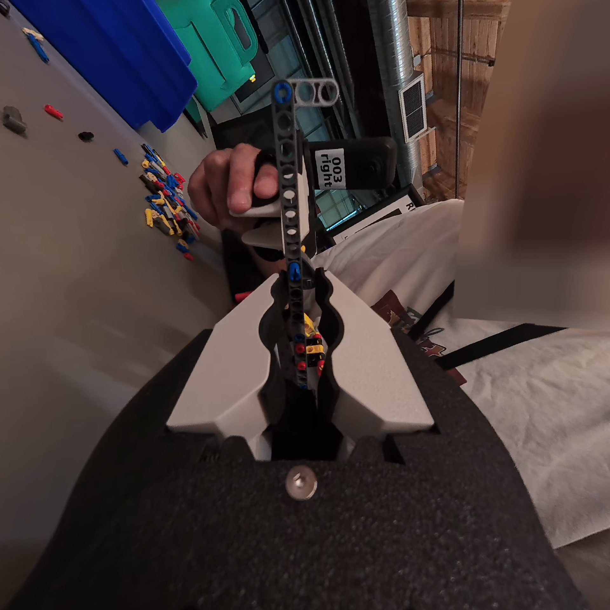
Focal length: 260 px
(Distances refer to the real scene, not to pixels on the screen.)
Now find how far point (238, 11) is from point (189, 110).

Around 51.9 centimeters.

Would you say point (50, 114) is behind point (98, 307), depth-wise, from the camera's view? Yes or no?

Yes.

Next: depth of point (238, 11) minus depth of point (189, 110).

Around 16.7 centimeters.

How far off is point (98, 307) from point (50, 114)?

Around 17.9 centimeters.

